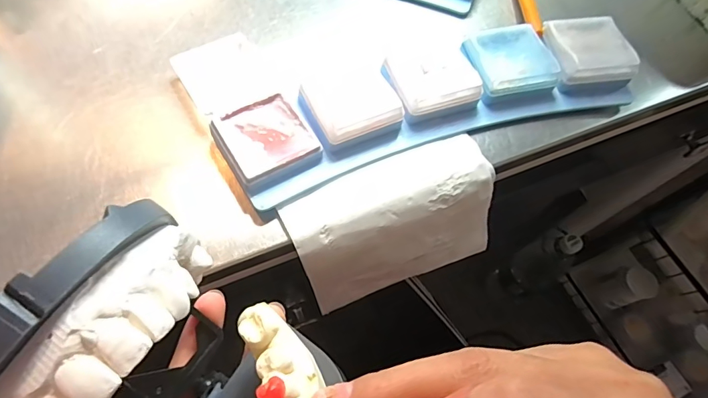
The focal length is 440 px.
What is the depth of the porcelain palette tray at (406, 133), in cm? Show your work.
Edge pixels: (222, 176), (628, 44)
Real span ≈ 22.1 cm
Span in pixels = sqrt((628 - 222)^2 + (176 - 44)^2) = 427 px
Depth = focal length * real span / span in pixels = 440 * 22.1 / 427 = 22.8 cm
